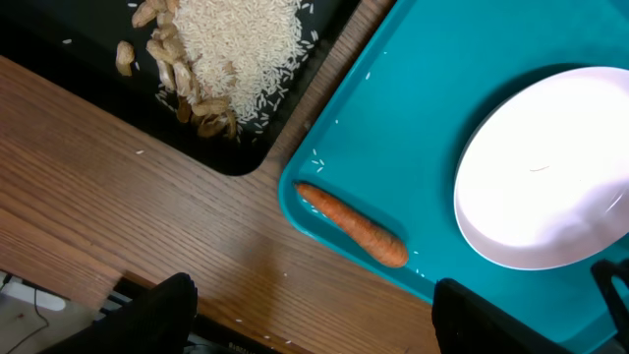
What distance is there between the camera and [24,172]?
0.919ft

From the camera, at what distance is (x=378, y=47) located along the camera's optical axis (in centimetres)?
24.4

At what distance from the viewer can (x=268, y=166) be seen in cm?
28.5

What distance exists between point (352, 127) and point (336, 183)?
5.3cm

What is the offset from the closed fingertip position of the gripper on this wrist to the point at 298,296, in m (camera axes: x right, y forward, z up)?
(-0.018, 0.249, -0.094)

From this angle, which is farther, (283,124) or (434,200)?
(434,200)

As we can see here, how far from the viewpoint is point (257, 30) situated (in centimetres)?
23.6

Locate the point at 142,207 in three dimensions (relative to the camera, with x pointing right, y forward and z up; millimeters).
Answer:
(-163, 297, -28)

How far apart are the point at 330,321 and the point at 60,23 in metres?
0.366

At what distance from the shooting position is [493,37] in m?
0.246

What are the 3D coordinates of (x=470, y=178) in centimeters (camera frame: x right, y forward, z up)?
(13.9, 28.8, 0.0)

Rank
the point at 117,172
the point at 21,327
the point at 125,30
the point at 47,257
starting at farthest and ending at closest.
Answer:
the point at 21,327, the point at 47,257, the point at 117,172, the point at 125,30

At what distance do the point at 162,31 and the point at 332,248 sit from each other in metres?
0.225

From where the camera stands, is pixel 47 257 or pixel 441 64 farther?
pixel 47 257

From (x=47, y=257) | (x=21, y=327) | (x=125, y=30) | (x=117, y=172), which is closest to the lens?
(x=125, y=30)

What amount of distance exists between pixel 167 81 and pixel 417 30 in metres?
0.197

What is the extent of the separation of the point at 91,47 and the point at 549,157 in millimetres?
392

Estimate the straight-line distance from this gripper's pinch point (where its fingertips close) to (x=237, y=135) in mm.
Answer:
197

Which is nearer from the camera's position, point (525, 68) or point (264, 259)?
point (525, 68)

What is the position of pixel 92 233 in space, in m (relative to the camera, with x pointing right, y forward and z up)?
(-0.216, 0.306, -0.054)

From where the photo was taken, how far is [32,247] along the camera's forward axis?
310mm

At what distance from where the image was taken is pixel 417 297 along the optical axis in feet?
1.148

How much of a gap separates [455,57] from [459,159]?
8.8cm

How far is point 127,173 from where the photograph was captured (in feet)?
0.930

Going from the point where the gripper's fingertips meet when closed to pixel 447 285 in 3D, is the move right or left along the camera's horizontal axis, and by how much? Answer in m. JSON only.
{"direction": "right", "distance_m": 0.037}

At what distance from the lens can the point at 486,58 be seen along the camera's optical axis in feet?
0.826

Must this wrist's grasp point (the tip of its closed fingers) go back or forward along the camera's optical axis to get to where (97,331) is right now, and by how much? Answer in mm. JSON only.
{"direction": "back", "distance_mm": 35}
